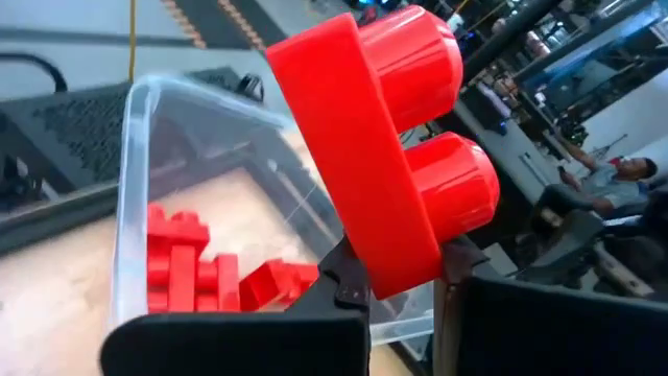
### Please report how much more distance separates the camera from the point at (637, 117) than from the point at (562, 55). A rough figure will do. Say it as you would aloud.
two thousand two hundred thirty-five millimetres

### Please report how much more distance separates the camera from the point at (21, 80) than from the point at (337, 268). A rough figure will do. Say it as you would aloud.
one thousand seventy-two millimetres

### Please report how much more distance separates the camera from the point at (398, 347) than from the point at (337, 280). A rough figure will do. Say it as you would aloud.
three hundred sixty-one millimetres

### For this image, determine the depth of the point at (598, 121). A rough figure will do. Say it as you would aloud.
three thousand sixteen millimetres

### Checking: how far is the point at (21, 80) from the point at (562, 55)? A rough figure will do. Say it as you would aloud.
one thousand six hundred eight millimetres

